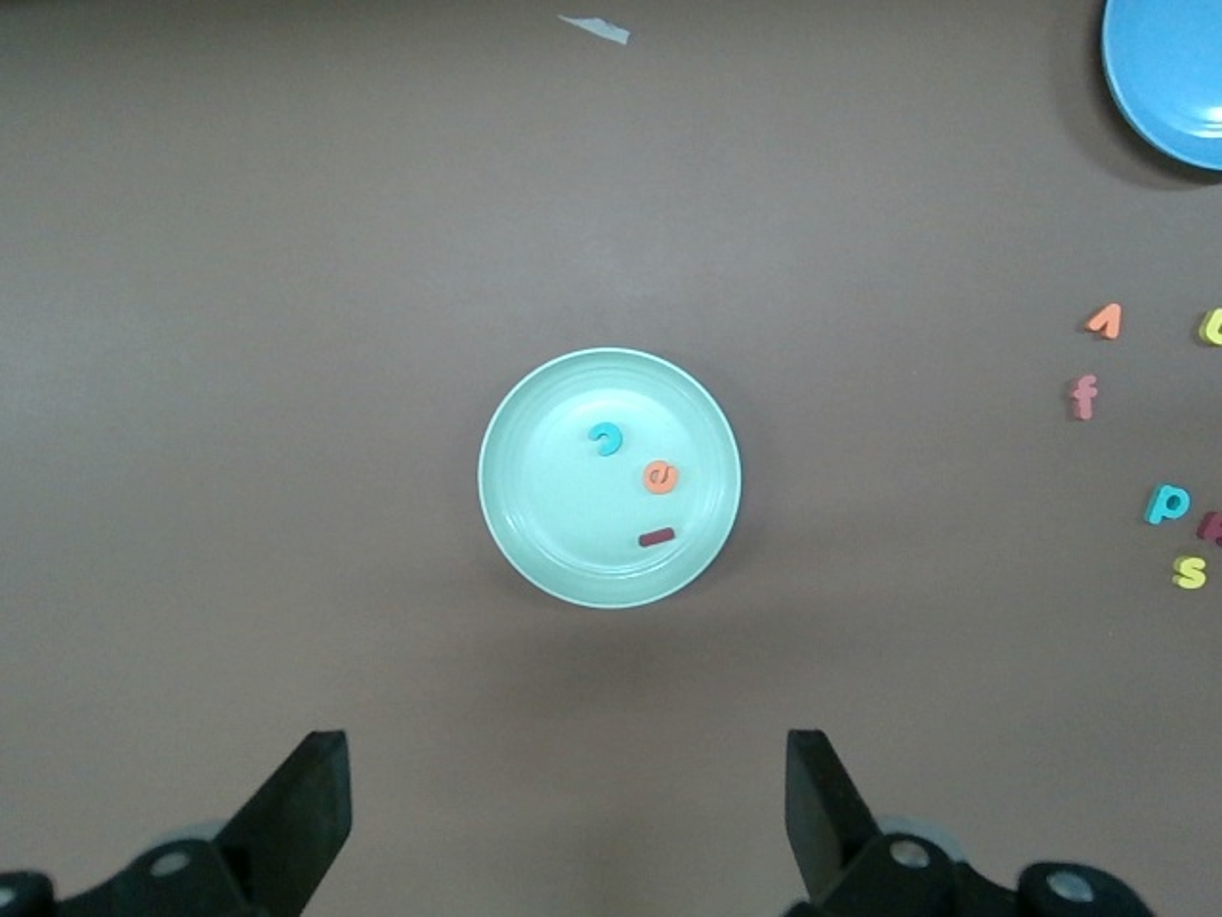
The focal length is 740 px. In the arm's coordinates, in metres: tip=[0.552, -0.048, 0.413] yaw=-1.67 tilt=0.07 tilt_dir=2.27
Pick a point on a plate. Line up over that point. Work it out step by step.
Plate: at (608, 457)
Going straight down, the gripper lands at: (630, 472)
Offset right in the picture ≈ -0.017 m
Offset up in the picture ≈ 0.012 m
Picture right, in the arm's axes = (cos(yaw), sin(yaw)) = (cos(-1.67), sin(-1.67)) = (-0.099, -0.995)
Picture up, in the arm's axes = (-sin(yaw), cos(yaw)) = (0.995, -0.099)
Move = offset right * picture right + offset up * picture up = -0.017 * (-0.099, -0.995) + 0.012 * (0.995, -0.099) = (0.014, 0.016) m
Goal = tip + move = (0.552, -0.048) + (0.014, 0.016) = (0.566, -0.032) m
Distance to move = sqrt(0.014^2 + 0.016^2) = 0.021 m
Lined up already (within 0.02 m)? 0.021 >= 0.02, so no
